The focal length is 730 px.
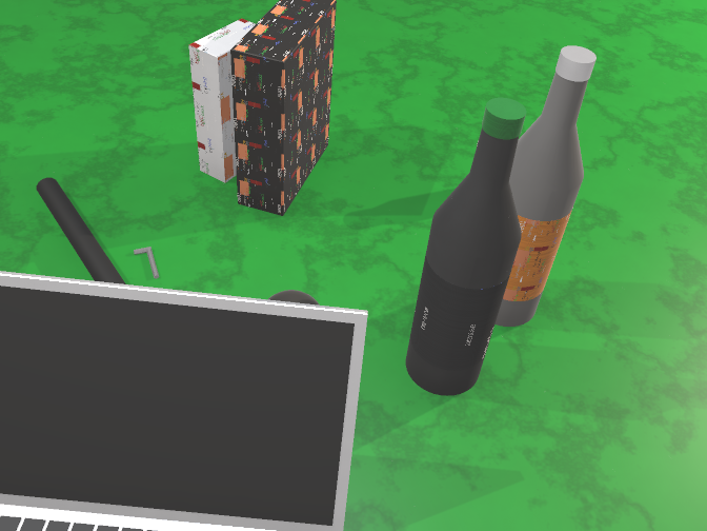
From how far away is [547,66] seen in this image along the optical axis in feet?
3.99

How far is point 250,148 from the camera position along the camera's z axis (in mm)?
835

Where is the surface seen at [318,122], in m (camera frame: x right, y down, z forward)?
(-0.044, -0.180, 0.926)

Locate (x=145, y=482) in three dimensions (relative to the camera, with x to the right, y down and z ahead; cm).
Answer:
(-16.3, 17.0, 58.4)

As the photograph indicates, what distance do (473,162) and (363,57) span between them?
68.1 centimetres

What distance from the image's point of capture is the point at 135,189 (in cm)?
90.6

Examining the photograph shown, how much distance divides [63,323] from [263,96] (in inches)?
13.46

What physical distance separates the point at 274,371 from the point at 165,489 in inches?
5.27

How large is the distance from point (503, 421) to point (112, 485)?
352 millimetres

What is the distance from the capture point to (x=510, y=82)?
1.17m

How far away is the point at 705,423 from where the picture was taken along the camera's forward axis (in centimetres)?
71.1

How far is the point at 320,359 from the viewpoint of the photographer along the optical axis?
0.55m

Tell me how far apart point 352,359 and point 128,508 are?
0.720ft

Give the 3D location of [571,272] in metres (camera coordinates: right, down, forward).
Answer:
(0.258, 0.008, 0.855)

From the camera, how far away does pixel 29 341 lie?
0.56 m

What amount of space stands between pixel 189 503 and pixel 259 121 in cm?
41.0

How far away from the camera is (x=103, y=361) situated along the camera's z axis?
0.56 m

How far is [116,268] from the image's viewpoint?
80.7 cm
